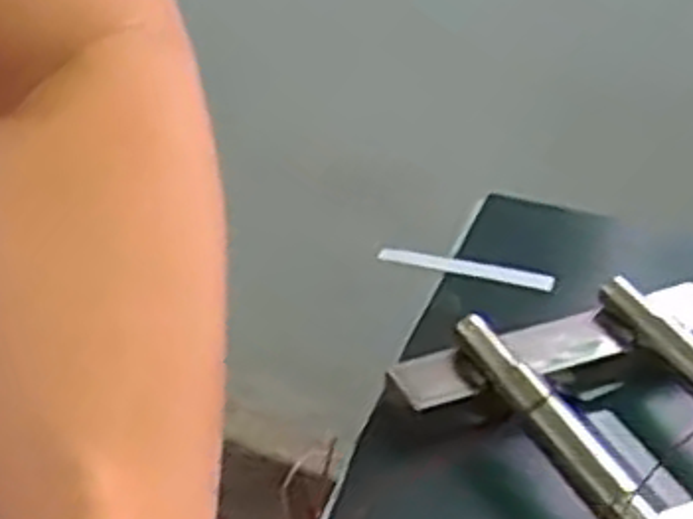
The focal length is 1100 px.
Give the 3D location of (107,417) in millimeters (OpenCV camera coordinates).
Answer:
(-51, 34, 231)

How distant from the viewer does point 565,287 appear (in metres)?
0.717

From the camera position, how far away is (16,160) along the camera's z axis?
258mm

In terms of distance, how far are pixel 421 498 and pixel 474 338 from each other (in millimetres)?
95

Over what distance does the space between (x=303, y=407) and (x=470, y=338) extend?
0.635m

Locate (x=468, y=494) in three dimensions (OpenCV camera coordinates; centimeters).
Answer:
(6.0, 12.0, 57.5)

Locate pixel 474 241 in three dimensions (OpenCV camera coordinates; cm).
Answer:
(8.9, -1.2, 82.3)

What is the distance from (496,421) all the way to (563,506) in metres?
0.057

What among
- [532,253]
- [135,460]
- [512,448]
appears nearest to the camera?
[135,460]

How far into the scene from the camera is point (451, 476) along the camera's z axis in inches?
22.91

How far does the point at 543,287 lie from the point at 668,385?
110 mm

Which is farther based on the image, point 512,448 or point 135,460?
point 512,448

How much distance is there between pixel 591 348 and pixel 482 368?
0.077 m

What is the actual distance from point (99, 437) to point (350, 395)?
992mm

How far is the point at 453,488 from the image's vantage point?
57.6cm

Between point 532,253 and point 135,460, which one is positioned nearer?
point 135,460

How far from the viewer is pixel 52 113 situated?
0.256m

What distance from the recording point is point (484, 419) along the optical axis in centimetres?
61.4

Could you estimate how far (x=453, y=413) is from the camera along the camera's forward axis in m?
0.616

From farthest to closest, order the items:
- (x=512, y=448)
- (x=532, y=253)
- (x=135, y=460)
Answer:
(x=532, y=253), (x=512, y=448), (x=135, y=460)

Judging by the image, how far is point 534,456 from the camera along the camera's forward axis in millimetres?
605

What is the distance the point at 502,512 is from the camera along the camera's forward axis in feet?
1.857

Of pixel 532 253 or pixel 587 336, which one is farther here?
pixel 532 253
